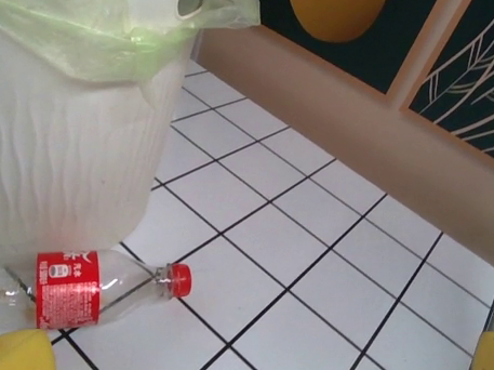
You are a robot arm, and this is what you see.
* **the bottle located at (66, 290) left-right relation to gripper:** Left.
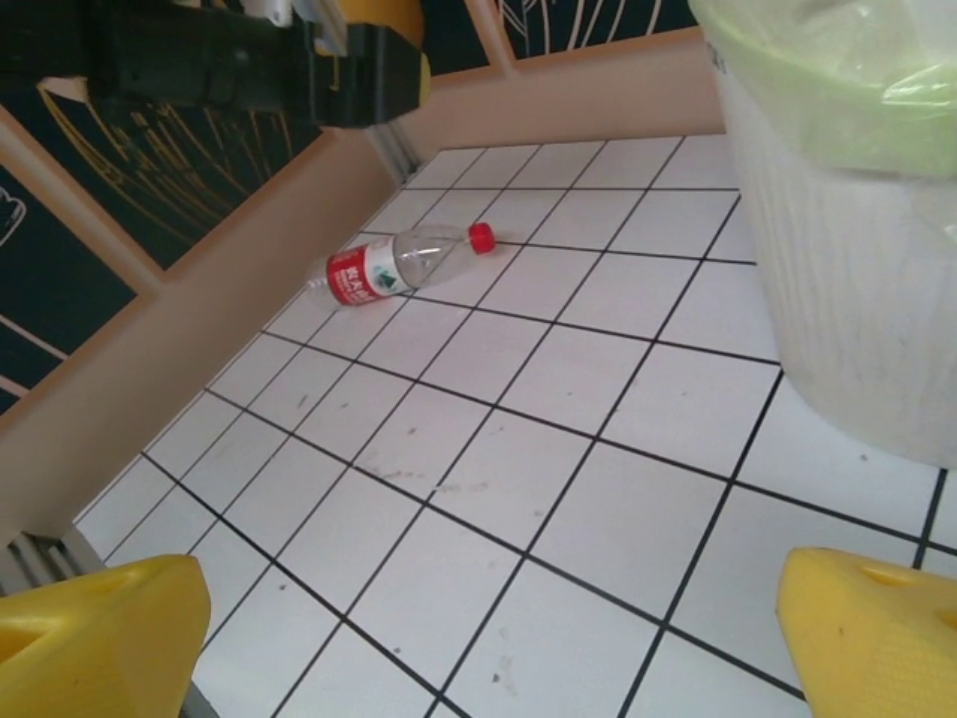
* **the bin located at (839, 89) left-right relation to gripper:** Right.
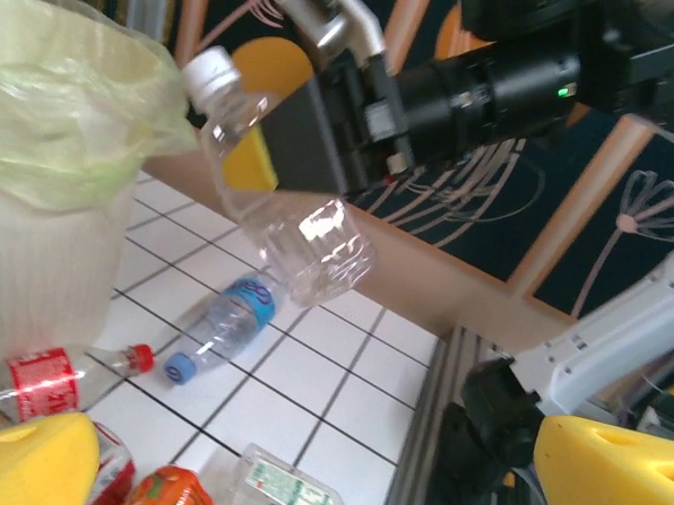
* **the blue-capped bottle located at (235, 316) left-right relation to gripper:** Left.
